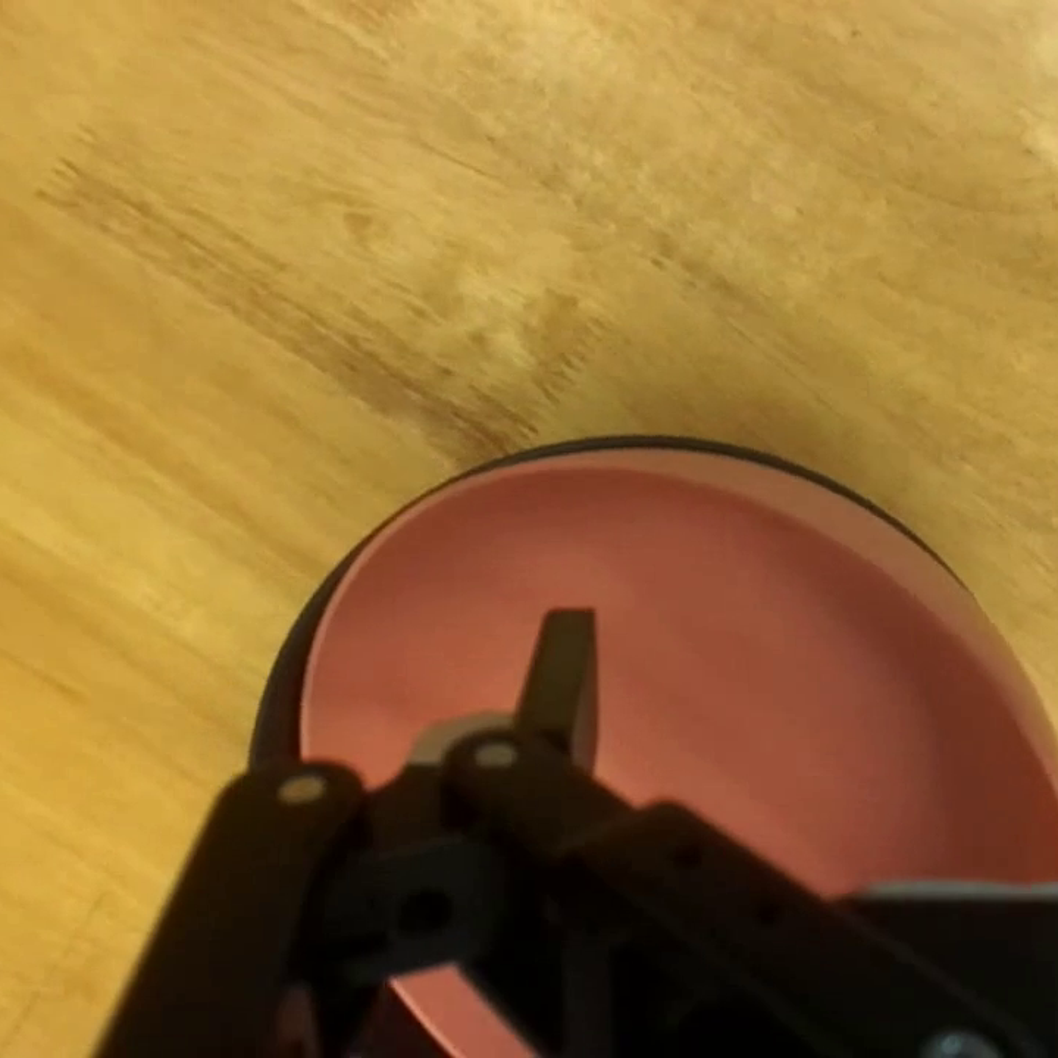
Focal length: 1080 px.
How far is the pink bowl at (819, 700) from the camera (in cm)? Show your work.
Real span ≈ 15.0 cm
Opposite edges: (346, 570), (1052, 740)
Span in the image = √((1052 − 346)² + (740 − 570)²) = 726 px
Depth = focal length × real span ÷ span in the image = 1080 × 15.0 ÷ 726 = 22.3 cm
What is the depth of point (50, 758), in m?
0.300
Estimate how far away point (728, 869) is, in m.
0.090
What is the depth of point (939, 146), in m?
0.272
